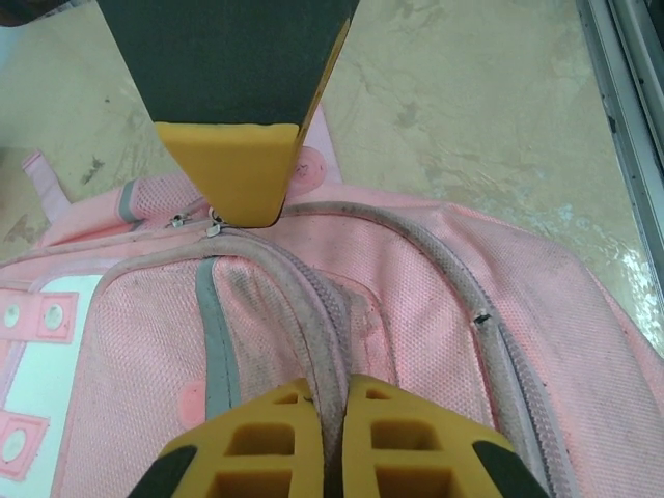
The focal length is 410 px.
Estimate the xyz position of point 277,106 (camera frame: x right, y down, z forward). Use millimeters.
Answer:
(-12, -34, 97)

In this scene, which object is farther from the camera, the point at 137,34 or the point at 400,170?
the point at 400,170

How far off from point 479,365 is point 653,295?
0.159 metres

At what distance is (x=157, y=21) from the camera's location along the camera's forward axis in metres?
0.088

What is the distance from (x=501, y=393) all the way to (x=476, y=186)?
0.186 metres

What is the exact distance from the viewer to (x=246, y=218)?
0.126 metres

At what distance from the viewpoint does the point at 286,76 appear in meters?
0.095

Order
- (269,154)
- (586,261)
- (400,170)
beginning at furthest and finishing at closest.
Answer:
(400,170)
(586,261)
(269,154)

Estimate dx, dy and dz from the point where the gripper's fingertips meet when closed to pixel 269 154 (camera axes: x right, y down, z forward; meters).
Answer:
(-0.015, -0.057, 0.008)

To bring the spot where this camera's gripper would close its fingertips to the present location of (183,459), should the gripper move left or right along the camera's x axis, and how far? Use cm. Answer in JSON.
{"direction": "left", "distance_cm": 2.3}

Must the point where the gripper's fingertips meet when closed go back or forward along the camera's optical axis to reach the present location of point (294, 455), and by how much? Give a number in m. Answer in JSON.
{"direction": "back", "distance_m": 0.033}

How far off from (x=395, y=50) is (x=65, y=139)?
36.3cm

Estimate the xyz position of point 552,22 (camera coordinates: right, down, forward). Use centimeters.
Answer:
(16.3, -16.2, 29.0)

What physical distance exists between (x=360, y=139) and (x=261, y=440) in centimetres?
25.9

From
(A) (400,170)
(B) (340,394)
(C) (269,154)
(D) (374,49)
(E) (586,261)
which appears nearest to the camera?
(B) (340,394)

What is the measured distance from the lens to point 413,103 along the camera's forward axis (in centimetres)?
30.1

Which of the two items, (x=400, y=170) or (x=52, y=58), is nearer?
(x=400, y=170)

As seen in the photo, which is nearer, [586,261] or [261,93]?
[261,93]

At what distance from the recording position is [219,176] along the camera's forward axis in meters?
0.109

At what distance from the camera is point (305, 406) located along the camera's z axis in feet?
0.249

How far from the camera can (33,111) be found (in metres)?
0.493

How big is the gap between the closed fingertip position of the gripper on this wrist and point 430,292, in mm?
38

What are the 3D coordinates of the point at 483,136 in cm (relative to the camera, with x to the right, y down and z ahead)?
(10.4, -7.3, 26.9)

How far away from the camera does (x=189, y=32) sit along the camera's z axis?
9.0 centimetres

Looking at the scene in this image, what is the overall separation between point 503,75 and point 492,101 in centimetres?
2.4

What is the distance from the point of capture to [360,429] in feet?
0.221
